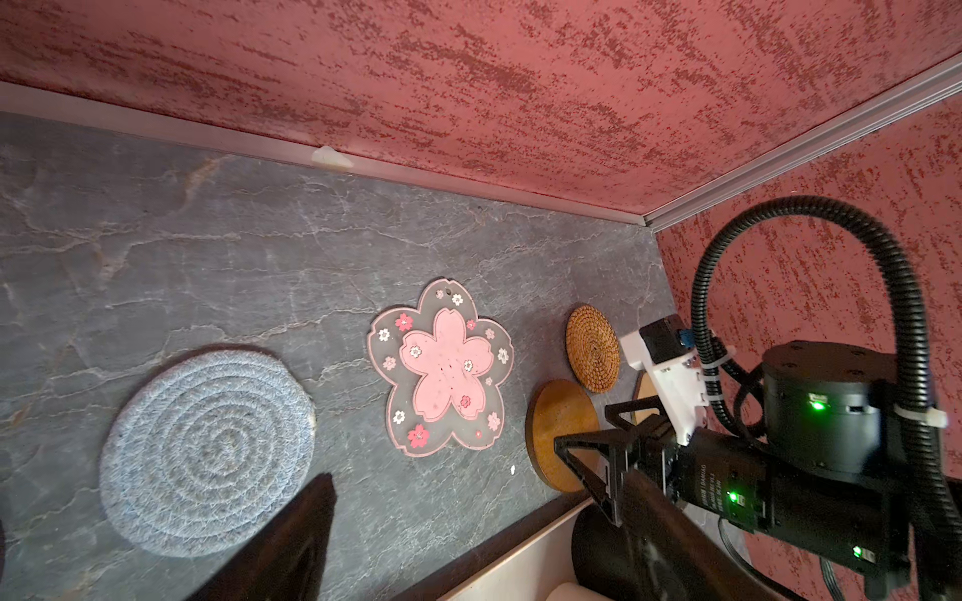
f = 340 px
Query: In the camera image, which one lacks the other on its left side: the grey woven round or the brown disc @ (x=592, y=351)?
Result: the grey woven round
Query: Along the camera's left-right direction, which way would the brown disc have to move to get closer to the grey woven round: left or right?
Result: left
Query: Moving at the same steady speed straight from the camera, which could the gripper reach first, the grey woven round or the brown disc?
Result: the grey woven round
Query: In a NumPy image array indexed as img[row, col] with row 0 at the top, is the row index of the grey woven round larger than that of the brown disc?
Result: yes
Query: Viewed upside down, would the brown disc look higher in the photo than the grey woven round?
Result: no
